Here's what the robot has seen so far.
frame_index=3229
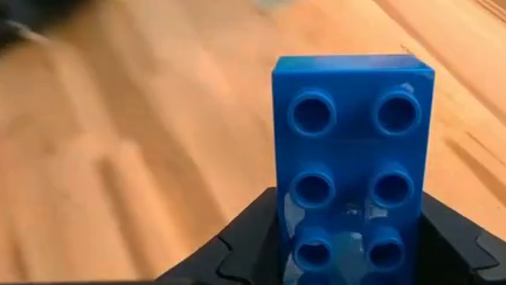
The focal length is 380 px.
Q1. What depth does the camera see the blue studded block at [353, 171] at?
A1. Approx. 3.2 inches.

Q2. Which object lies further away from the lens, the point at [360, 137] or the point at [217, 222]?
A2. The point at [217, 222].

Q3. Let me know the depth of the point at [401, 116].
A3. Approx. 2.9 inches.

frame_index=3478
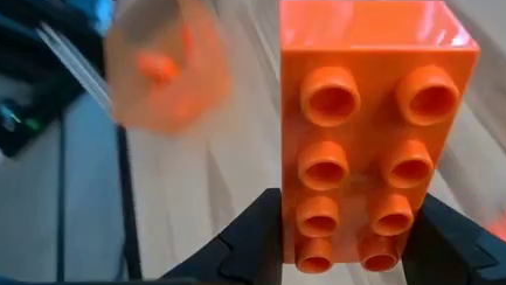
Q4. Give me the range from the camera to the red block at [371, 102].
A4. Approx. 2.5 inches.

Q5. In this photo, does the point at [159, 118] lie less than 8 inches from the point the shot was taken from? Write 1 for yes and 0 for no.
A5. 0

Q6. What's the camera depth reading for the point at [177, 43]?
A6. Approx. 20.3 inches.

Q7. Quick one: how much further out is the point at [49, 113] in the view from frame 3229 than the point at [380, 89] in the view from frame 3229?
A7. Approx. 14.2 inches.

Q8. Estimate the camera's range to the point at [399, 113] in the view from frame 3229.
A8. Approx. 2.9 inches.

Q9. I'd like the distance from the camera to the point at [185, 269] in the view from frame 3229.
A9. Approx. 2.6 inches.

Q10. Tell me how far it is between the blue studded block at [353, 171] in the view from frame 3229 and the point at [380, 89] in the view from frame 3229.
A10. Approx. 0.7 inches.

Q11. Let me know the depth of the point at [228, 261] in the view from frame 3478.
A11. Approx. 2.6 inches.

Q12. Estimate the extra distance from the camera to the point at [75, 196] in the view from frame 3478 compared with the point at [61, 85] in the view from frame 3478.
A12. Approx. 61.7 inches.

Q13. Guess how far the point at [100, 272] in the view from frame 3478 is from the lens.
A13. Approx. 74.6 inches.

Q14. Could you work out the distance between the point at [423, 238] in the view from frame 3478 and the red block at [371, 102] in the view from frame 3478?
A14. Approx. 1.3 inches.

